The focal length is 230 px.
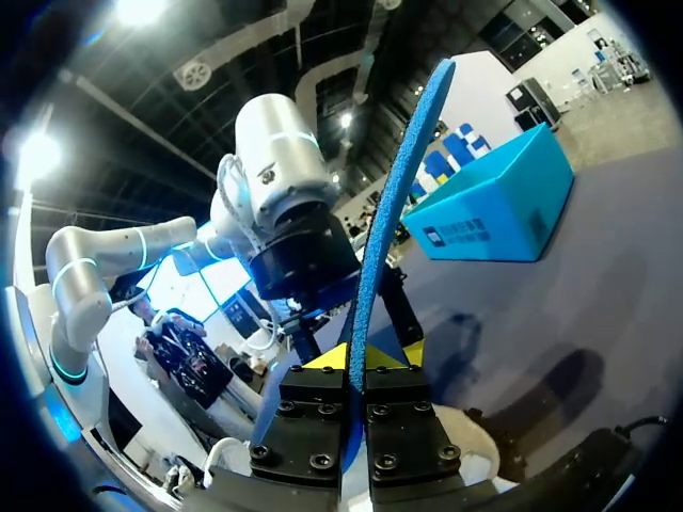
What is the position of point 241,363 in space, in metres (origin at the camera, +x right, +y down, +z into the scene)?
(-1.905, 1.676, 3.119)

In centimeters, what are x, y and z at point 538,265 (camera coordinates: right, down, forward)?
(26.9, 0.4, 25.2)

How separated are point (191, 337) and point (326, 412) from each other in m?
1.612

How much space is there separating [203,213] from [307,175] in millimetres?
7135

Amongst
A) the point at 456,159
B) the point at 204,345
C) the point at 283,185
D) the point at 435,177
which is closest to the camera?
the point at 283,185

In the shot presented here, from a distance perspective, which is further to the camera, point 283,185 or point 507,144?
point 507,144

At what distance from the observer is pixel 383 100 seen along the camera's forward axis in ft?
20.133

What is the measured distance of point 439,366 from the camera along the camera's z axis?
0.848 feet

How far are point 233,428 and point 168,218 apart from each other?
229.89 inches

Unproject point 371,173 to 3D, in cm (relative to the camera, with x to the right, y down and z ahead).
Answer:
(55.7, -320.1, 763.5)

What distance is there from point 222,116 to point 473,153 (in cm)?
537.7

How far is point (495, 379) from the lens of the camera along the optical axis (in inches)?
6.97

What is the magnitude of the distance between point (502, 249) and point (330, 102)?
698.2 centimetres

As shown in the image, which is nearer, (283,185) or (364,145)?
(283,185)

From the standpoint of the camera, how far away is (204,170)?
182.58 inches

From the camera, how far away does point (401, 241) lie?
484.3cm

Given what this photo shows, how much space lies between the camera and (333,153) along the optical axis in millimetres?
7507

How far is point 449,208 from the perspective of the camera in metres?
0.379

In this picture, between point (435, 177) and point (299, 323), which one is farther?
point (435, 177)

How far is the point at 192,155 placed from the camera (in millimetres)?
4070

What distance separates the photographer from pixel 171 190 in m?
3.930

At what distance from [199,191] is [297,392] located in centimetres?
665.3

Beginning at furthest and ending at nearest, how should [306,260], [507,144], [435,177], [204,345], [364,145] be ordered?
1. [364,145]
2. [435,177]
3. [204,345]
4. [507,144]
5. [306,260]
